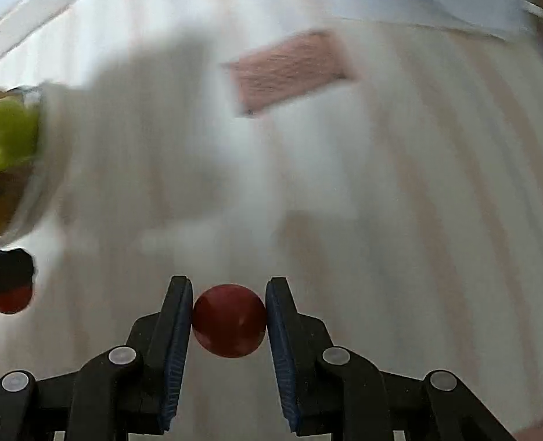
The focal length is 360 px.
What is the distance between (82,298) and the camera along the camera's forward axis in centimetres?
20.6

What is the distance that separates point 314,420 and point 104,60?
296 mm

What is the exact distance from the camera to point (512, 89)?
6.81 inches

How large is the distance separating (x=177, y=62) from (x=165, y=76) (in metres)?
0.01

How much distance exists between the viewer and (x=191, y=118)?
21.7cm

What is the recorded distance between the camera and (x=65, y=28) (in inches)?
11.20

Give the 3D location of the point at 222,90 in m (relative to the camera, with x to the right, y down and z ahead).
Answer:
(-0.030, -0.083, 0.217)

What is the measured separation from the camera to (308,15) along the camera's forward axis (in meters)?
0.22

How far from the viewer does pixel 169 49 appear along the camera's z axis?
0.24m

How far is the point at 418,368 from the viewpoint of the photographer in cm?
15.6

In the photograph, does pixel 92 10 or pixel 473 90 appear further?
pixel 92 10

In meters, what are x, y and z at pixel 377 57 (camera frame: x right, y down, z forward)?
(0.068, -0.098, 0.198)

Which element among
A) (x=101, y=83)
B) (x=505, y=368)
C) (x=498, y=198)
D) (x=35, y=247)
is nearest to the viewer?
(x=505, y=368)

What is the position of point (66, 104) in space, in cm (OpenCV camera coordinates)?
(-17.0, -9.6, 25.3)

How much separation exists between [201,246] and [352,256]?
0.08 m

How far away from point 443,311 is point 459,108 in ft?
0.37

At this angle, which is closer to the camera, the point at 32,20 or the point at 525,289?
the point at 525,289

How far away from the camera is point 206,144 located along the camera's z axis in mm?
210

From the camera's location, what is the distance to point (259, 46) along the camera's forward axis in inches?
8.61

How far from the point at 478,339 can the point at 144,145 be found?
228 millimetres

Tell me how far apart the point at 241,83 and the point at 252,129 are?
0.04 metres

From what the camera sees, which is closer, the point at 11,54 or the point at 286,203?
the point at 286,203

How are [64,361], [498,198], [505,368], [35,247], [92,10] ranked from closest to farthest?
[505,368]
[498,198]
[64,361]
[35,247]
[92,10]
